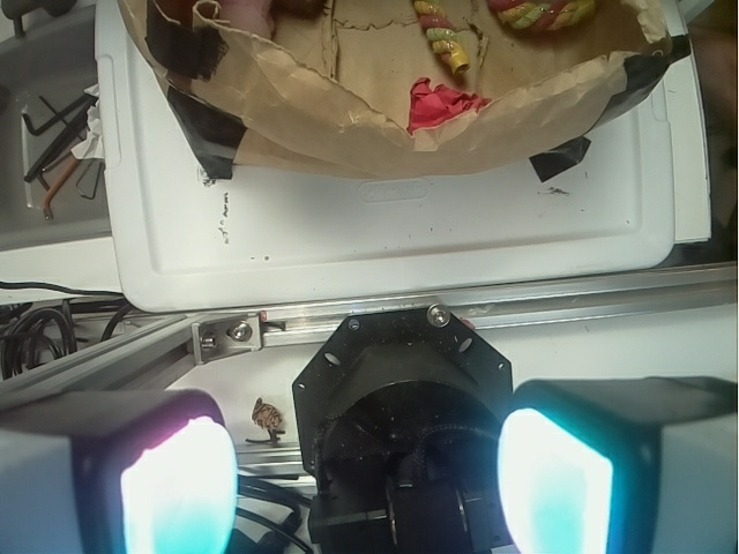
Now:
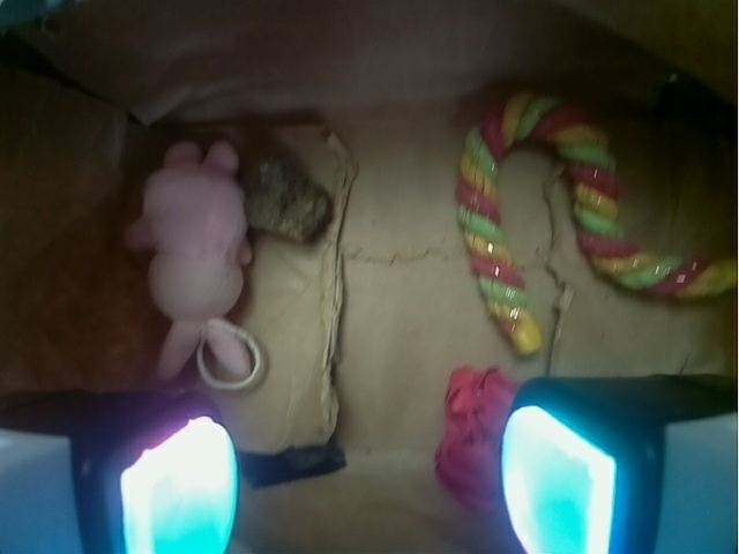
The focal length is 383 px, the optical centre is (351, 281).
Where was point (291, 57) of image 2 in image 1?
out of view
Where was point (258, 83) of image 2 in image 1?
out of view
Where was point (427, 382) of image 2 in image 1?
[397, 102]
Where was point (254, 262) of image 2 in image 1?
[276, 33]
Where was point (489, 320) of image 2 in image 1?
[435, 58]
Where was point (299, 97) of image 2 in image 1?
out of view
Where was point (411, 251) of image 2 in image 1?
[381, 19]
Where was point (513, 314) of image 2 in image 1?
[448, 44]
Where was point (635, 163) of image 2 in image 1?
out of view
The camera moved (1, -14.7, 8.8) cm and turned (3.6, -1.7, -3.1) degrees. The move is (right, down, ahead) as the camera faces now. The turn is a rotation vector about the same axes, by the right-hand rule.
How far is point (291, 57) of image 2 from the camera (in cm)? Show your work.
Same point in image 1: out of view, so can't triangulate
Depth by eye ≈ 14.3 cm
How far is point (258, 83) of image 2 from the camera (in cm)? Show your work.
Same point in image 1: out of view, so can't triangulate
Depth by eye ≈ 15.3 cm
